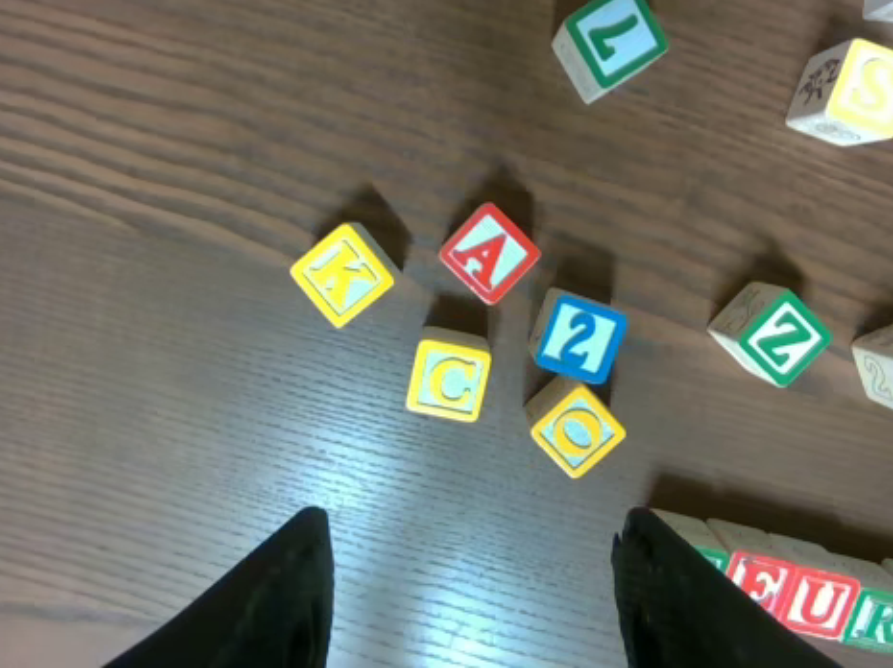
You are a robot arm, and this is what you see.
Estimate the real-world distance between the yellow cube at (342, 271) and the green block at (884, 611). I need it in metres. 0.28m
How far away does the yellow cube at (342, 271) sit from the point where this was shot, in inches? 9in
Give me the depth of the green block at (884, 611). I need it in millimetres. 272mm
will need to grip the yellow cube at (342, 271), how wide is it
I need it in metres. 0.03m
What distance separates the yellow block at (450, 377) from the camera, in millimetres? 249mm
